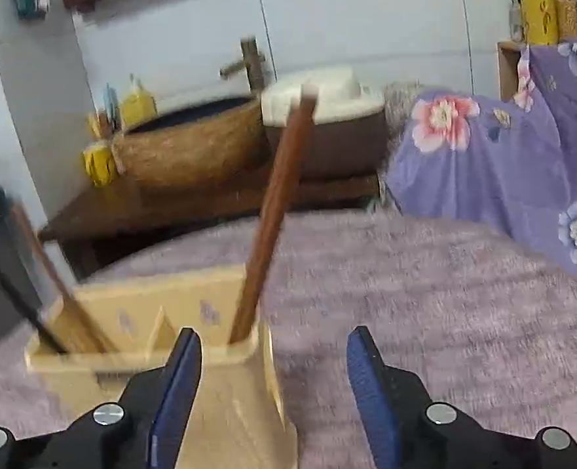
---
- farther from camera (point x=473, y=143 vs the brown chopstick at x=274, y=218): point x=473, y=143
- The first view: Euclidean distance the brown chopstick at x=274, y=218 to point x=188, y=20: 1.10 m
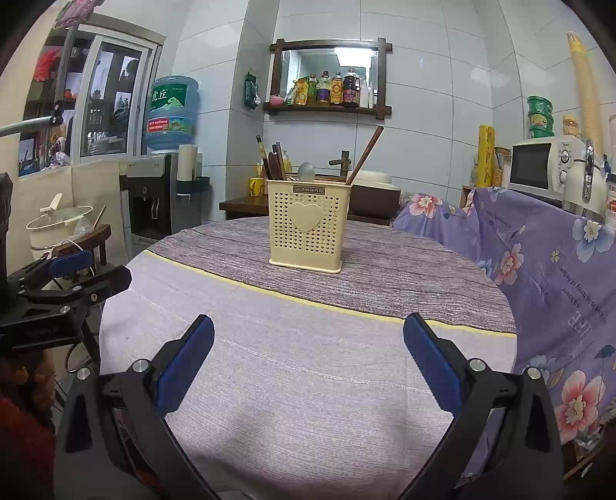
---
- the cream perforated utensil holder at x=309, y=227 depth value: 0.40 m
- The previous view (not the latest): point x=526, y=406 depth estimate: 0.26 m
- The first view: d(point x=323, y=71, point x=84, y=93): 0.78 m
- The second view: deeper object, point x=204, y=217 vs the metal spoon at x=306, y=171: point x=204, y=217
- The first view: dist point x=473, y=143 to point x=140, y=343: 0.66 m
